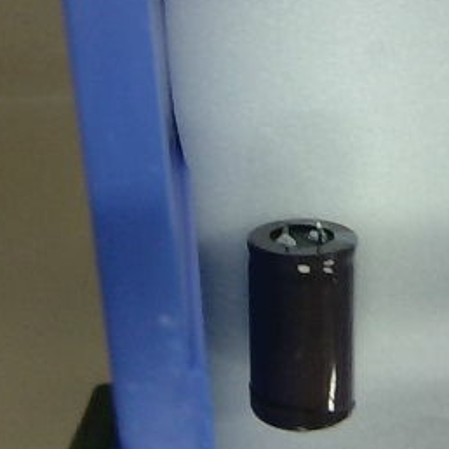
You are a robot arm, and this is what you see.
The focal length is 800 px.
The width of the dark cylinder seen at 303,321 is 29 mm.
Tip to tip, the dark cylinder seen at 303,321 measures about 59 mm.
